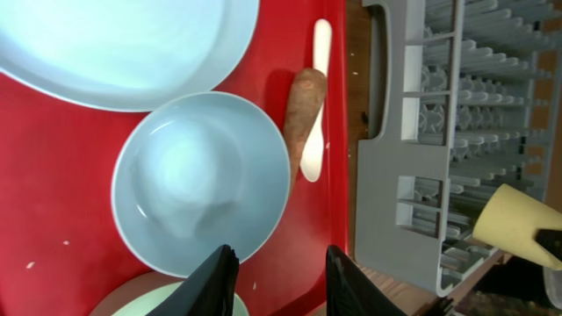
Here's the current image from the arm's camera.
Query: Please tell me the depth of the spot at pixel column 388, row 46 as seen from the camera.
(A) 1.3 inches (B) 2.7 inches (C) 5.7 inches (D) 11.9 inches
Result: D
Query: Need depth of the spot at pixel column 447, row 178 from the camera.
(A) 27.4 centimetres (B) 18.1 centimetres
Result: A
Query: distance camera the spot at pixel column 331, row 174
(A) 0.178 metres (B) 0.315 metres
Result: B
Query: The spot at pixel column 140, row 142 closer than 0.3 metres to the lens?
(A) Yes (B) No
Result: A
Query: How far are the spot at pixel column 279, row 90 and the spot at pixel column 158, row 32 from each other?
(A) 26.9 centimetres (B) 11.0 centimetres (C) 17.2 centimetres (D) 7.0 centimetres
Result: B
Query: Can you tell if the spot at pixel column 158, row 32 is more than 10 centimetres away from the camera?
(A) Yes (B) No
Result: A
